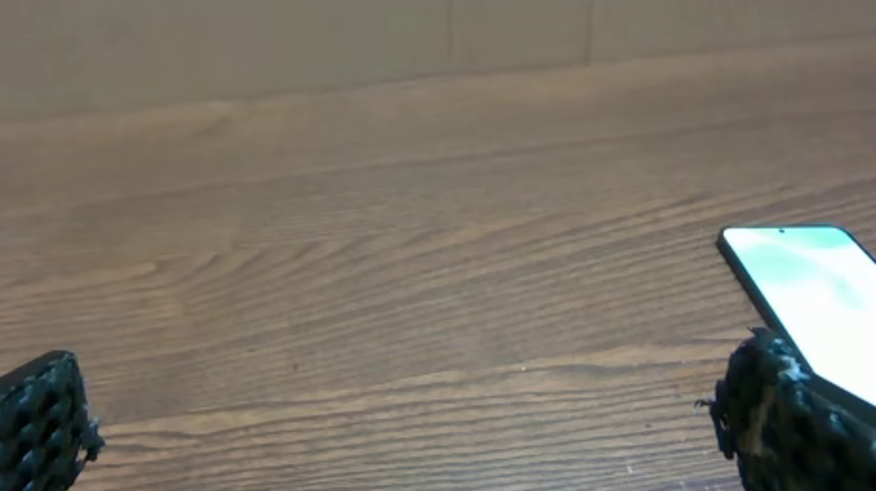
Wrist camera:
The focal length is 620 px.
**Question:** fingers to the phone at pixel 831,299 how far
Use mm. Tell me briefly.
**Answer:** About 327 mm straight-line.

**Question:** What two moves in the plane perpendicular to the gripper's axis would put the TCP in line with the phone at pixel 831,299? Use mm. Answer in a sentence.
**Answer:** The gripper should go 232 mm to the right and 132 mm down.

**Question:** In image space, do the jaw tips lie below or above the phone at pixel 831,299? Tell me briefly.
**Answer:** In the picture, the jaw tips are below the phone at pixel 831,299.

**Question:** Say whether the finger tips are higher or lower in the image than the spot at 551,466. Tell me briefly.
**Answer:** The finger tips are higher in the image.

